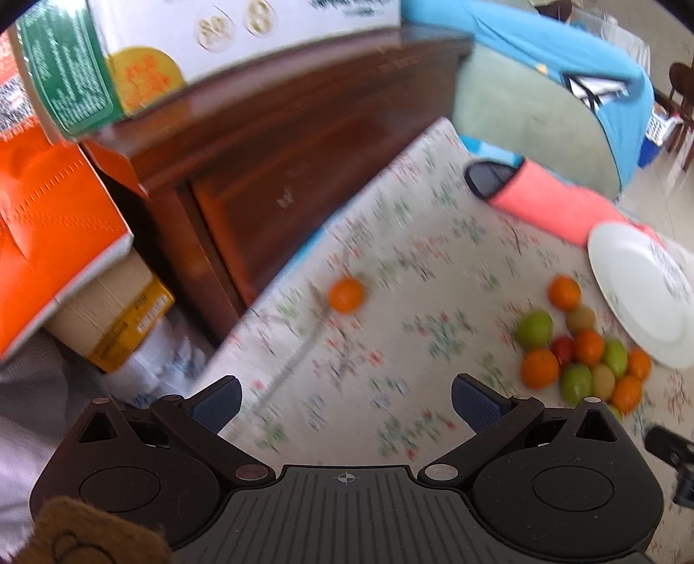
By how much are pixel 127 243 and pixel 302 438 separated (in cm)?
20.4

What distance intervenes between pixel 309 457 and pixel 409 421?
73 millimetres

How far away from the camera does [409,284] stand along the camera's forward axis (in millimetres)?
282

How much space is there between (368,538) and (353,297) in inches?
8.61

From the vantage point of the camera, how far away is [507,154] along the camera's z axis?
434 mm

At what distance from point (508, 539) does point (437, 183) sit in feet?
1.230

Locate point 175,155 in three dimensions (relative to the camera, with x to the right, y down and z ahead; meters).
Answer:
(-0.085, -0.071, 0.132)

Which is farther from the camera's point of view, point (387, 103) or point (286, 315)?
point (387, 103)

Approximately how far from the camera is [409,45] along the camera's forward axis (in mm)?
229

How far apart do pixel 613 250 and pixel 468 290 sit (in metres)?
0.218

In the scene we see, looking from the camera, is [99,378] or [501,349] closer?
[501,349]

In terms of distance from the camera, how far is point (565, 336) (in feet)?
0.737

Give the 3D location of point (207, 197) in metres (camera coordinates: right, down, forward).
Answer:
(-0.087, -0.064, 0.181)

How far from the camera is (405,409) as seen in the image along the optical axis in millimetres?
218

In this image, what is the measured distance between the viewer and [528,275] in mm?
281

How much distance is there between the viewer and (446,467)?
2.39 inches

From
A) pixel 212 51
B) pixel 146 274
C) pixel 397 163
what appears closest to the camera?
pixel 212 51

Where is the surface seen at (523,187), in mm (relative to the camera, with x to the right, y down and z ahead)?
(201, -129, 316)

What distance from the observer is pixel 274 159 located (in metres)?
0.207

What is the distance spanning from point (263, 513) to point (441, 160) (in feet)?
1.372

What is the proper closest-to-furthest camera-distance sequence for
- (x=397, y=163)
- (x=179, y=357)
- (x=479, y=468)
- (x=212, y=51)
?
(x=479, y=468), (x=212, y=51), (x=397, y=163), (x=179, y=357)

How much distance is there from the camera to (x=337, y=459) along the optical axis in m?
0.199
